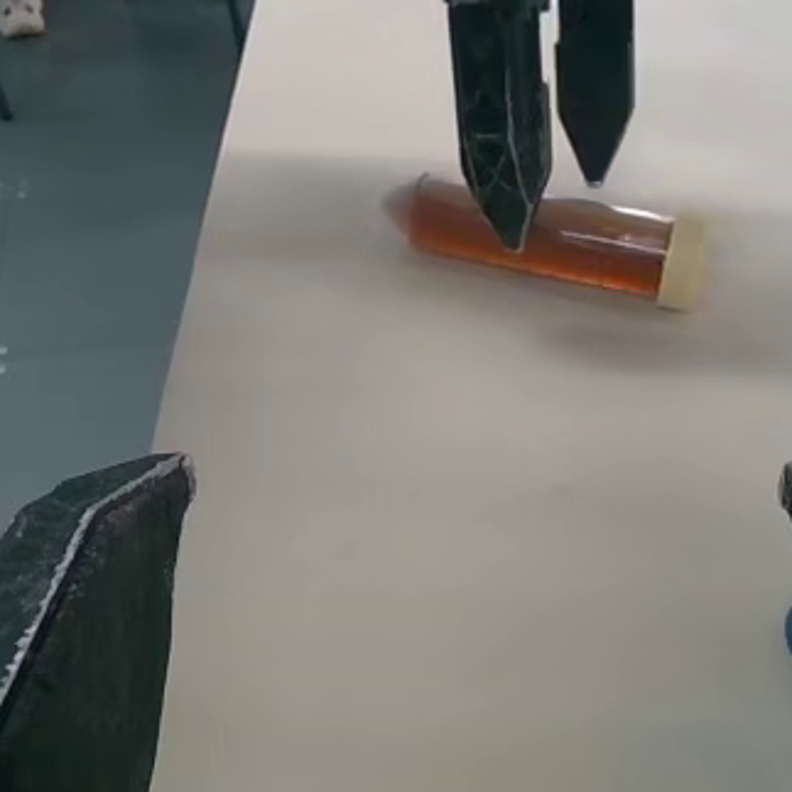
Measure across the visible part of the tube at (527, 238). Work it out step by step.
Actual size ~ 10.2 cm
Endpoints: (393, 218), (703, 266)
Size in the image = sqrt((703 - 393)**2 + (266 - 218)**2) = 314 px
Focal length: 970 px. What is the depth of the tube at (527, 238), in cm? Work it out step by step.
Depth = focal length * actual size / size in the image = 970 * 10.2 / 314 = 31.5 cm
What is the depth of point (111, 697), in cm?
7.4
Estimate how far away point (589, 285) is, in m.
0.311
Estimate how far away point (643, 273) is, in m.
0.302
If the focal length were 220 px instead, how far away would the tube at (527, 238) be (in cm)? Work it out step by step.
Depth = focal length * actual size / size in the image = 220 * 10.2 / 314 = 7.1 cm
